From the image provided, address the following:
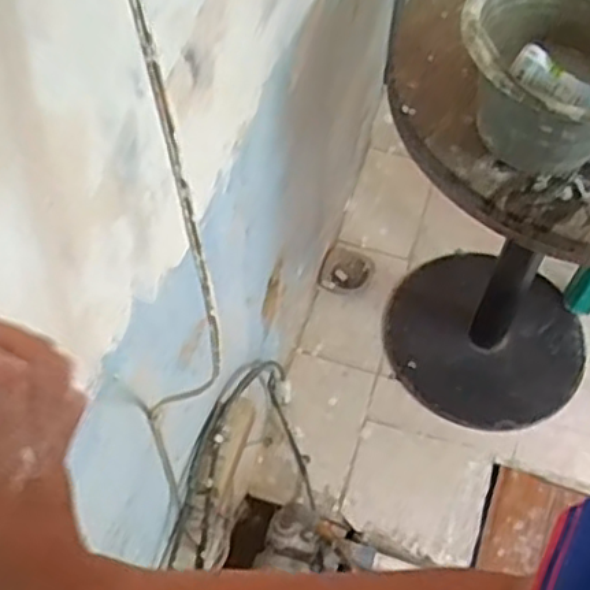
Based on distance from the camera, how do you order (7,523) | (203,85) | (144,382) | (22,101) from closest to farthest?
(7,523)
(22,101)
(203,85)
(144,382)

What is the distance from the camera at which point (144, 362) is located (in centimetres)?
85.2

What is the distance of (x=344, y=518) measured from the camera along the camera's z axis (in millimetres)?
1546

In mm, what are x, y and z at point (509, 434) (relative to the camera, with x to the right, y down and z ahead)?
(434, 282, 1634)

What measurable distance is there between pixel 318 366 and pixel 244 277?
55.2 centimetres

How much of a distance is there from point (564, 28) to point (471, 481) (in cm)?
89.0

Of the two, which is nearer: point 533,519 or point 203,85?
point 203,85

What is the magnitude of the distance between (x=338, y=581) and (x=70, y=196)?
12.85 inches

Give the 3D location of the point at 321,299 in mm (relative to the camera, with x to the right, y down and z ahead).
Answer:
(59, 9, 1821)

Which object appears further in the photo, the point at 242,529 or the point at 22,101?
the point at 242,529

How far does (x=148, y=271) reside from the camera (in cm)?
75.9

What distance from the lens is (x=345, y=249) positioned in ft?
6.384

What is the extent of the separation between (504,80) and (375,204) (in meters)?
1.095

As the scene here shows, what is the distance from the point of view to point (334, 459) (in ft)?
5.277

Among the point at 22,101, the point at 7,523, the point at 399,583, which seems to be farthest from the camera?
the point at 22,101

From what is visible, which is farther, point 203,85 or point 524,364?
point 524,364

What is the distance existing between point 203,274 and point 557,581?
0.977 feet

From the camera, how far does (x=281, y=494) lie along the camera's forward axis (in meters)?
1.584

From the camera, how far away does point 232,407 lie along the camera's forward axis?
3.906 ft

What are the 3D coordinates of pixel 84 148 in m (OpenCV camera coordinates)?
(-0.146, -0.102, 0.580)

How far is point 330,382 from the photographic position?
169.8 centimetres

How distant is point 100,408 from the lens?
771 mm

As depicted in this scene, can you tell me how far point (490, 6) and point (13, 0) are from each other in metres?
0.735
